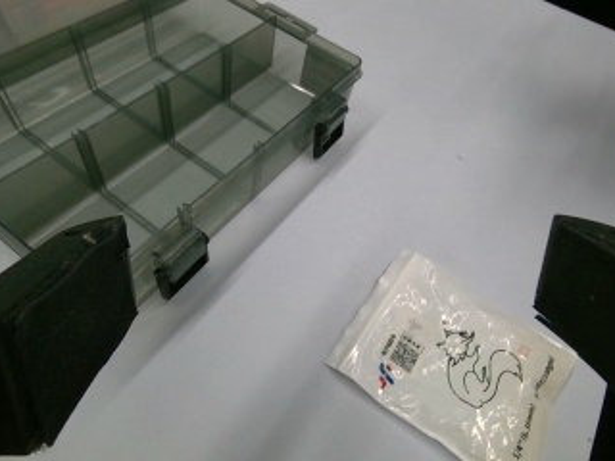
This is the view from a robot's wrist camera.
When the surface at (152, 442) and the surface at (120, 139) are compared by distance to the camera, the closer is the surface at (152, 442).
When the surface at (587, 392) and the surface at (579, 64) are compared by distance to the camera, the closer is the surface at (587, 392).
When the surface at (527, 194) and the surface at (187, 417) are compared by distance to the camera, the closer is the surface at (187, 417).
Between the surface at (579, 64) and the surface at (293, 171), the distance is 0.305 m.
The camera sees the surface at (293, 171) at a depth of 0.244 m.
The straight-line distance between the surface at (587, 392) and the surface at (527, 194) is 0.122 m.
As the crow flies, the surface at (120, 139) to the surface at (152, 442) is 0.139 m.
